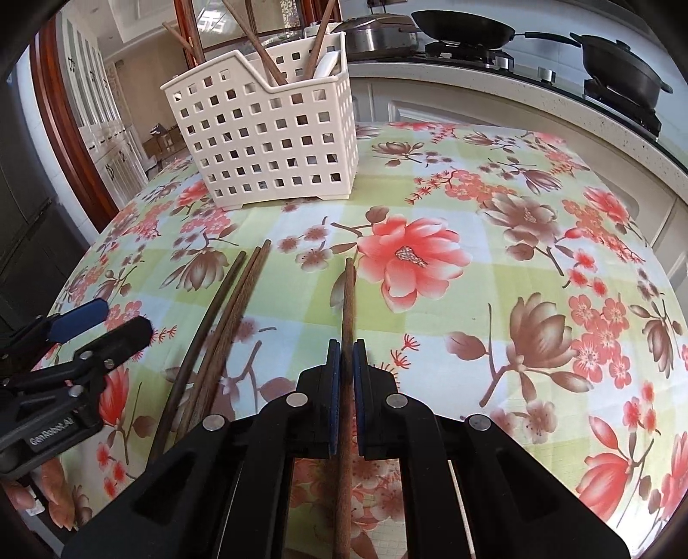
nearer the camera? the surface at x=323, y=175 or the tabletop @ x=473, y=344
The tabletop @ x=473, y=344 is nearer the lens.
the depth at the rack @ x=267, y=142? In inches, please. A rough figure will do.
I'd say 7 in.
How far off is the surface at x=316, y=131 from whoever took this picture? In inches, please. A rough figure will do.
I'd estimate 7 in.
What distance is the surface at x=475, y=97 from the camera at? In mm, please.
Estimated at 375 mm.
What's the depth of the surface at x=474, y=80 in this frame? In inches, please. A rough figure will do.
13 in, roughly.
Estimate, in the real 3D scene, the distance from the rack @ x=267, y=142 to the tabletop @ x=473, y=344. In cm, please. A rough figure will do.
My estimate is 21 cm.
